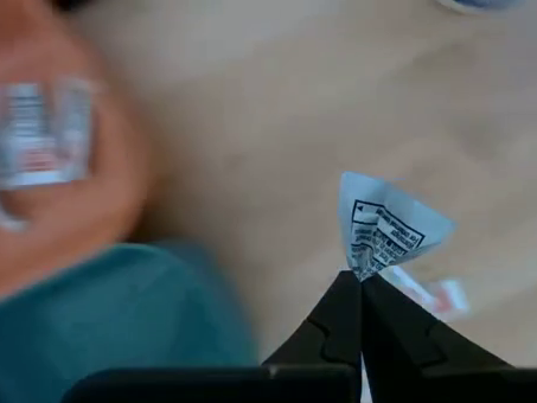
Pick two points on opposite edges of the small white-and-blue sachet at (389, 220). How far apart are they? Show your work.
Real size ≈ 2.4 cm
Edges: (372, 176), (406, 260)
Size in pixels = √((406 − 372)² + (260 − 176)²) = 91 px
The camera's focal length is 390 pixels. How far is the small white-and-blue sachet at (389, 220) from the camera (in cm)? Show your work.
Distance from the camera = focal length × real size / size in pixels = 390 × 2.4 / 91 = 10.3 cm
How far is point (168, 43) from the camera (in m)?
0.235
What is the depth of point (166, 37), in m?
0.235
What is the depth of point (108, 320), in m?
0.265
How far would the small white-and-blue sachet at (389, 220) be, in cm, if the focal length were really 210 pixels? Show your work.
Distance from the camera = focal length × real size / size in pixels = 210 × 2.4 / 91 = 5.5 cm
